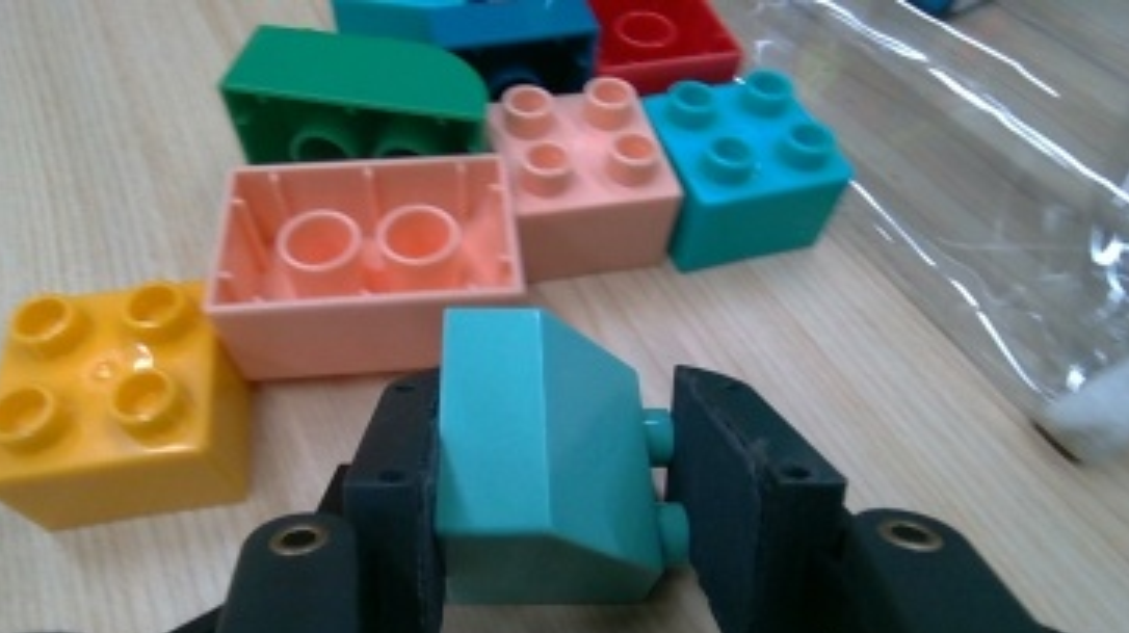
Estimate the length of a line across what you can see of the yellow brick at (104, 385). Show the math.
Actual span ~ 3.5 cm
Endpoints: (93, 295), (121, 514)
Span in the image = sqrt((121 - 93)**2 + (514 - 295)**2) = 221 px
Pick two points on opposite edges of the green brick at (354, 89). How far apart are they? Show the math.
Actual span ~ 4.7 cm
Endpoints: (222, 96), (484, 84)
Span in the image = sqrt((484 - 222)**2 + (96 - 84)**2) = 262 px
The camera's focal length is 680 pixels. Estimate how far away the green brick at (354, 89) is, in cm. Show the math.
Distance = focal length * actual span / span in the image = 680 * 4.7 / 262 = 12.2 cm
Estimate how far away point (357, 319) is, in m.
0.106
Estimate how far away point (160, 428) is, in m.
0.095
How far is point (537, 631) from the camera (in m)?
0.100
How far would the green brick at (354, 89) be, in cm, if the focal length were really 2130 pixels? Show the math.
Distance = focal length * actual span / span in the image = 2130 * 4.7 / 262 = 38.2 cm
